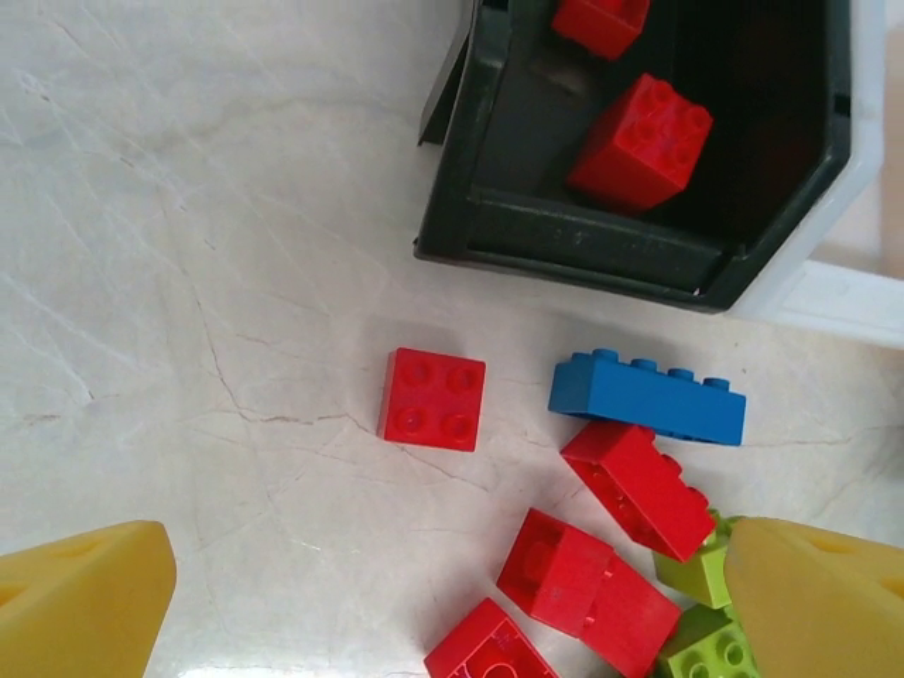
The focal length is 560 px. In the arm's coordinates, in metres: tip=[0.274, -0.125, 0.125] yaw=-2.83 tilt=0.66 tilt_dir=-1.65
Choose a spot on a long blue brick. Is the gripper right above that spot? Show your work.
Long blue brick: at (595, 387)
Going straight down, the gripper lands at: (360, 485)
Error right in the picture: about 0.075 m
Error up in the picture: about 0.033 m
Picture right, in the arm's axes = (cos(yaw), sin(yaw)) = (cos(-2.83), sin(-2.83)) = (-0.952, -0.307)
Picture up, in the arm's axes = (-sin(yaw), cos(yaw)) = (0.307, -0.952)
Move = error right * picture right + error up * picture up = 0.075 * (-0.952, -0.307) + 0.033 * (0.307, -0.952) = (-0.061, -0.054) m
Target = tip + move = (0.274, -0.125) + (-0.061, -0.054) = (0.213, -0.179) m
Length of the move = sqrt((-0.061)^2 + (-0.054)^2) = 0.081 m
Lined up (within 0.02 m)? 0.081 >= 0.02, so no
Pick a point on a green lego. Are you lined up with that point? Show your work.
Green lego: at (698, 578)
Going straight down, the gripper lands at: (360, 485)
Error right in the picture: about 0.117 m
Error up in the picture: about -0.035 m
Picture right, in the arm's axes = (cos(yaw), sin(yaw)) = (cos(-2.83), sin(-2.83)) = (-0.952, -0.307)
Picture up, in the arm's axes = (-sin(yaw), cos(yaw)) = (0.307, -0.952)
Move = error right * picture right + error up * picture up = 0.117 * (-0.952, -0.307) + (-0.035) * (0.307, -0.952) = (-0.122, -0.003) m
Target = tip + move = (0.274, -0.125) + (-0.122, -0.003) = (0.152, -0.128) m
Length of the move = sqrt((-0.122)^2 + (-0.003)^2) = 0.122 m
Lined up (within 0.02 m)? 0.122 >= 0.02, so no
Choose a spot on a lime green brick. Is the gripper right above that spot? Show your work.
Lime green brick: at (708, 646)
Going straight down, the gripper lands at: (360, 485)
Error right in the picture: about 0.126 m
Error up in the picture: about -0.060 m
Picture right, in the arm's axes = (cos(yaw), sin(yaw)) = (cos(-2.83), sin(-2.83)) = (-0.952, -0.307)
Picture up, in the arm's axes = (-sin(yaw), cos(yaw)) = (0.307, -0.952)
Move = error right * picture right + error up * picture up = 0.126 * (-0.952, -0.307) + (-0.060) * (0.307, -0.952) = (-0.138, 0.018) m
Target = tip + move = (0.274, -0.125) + (-0.138, 0.018) = (0.136, -0.107) m
Length of the move = sqrt((-0.138)^2 + 0.018^2) = 0.139 m
Lined up (within 0.02 m)? 0.139 >= 0.02, so no
